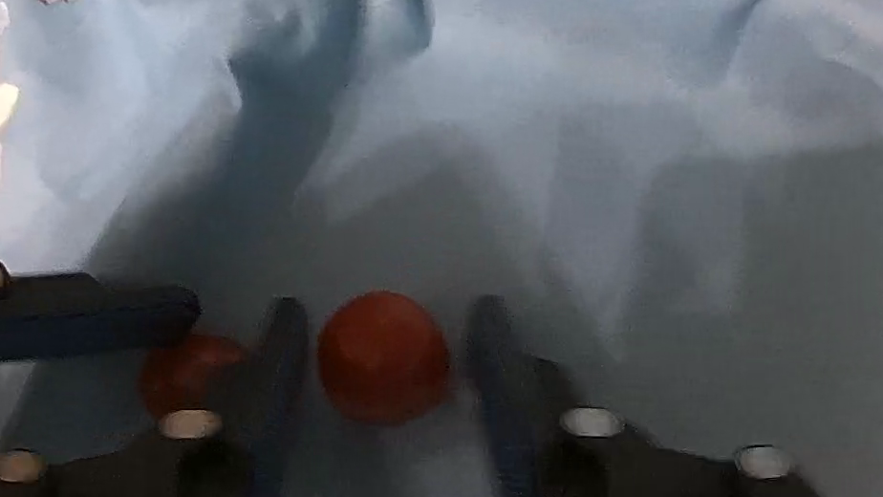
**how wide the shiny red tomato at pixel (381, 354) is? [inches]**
1.0 inches

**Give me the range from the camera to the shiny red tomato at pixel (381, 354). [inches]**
4.3 inches

